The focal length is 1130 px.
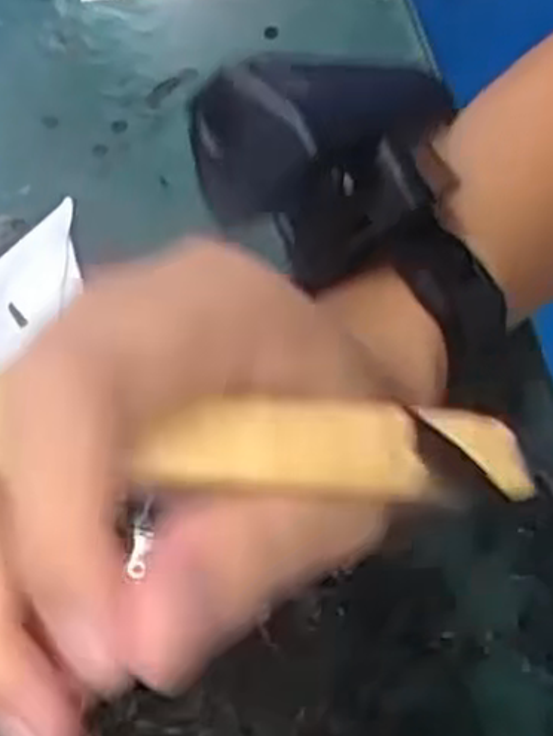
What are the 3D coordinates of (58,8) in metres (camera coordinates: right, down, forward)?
(-0.079, -0.130, 0.414)

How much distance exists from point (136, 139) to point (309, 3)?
0.089 m

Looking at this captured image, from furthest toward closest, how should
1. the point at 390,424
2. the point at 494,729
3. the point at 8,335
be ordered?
the point at 8,335 → the point at 494,729 → the point at 390,424

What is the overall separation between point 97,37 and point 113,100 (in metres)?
0.031

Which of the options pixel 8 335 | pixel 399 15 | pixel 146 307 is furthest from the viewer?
pixel 399 15

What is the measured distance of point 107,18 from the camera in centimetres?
41.5

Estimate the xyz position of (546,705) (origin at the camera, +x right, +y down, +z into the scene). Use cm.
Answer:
(7.3, 9.2, 30.7)

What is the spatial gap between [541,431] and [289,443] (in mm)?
194

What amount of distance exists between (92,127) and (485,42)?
145.9 cm

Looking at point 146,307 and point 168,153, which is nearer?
point 146,307

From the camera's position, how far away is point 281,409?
0.595ft

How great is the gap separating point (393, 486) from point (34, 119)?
0.839 feet

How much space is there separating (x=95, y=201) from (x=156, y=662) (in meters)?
0.249

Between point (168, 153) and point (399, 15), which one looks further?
point (399, 15)

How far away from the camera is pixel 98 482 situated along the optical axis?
0.147m

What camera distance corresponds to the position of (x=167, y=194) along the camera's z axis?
14.81 inches

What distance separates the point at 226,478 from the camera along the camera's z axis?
0.557 ft

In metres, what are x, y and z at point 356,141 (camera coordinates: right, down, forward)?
(0.017, -0.048, 0.249)

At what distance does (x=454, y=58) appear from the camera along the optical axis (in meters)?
1.731

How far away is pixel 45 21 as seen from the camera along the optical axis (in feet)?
1.350

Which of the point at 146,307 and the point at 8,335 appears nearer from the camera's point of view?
the point at 146,307

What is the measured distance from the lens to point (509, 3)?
174.3cm

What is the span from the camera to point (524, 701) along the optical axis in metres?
0.307
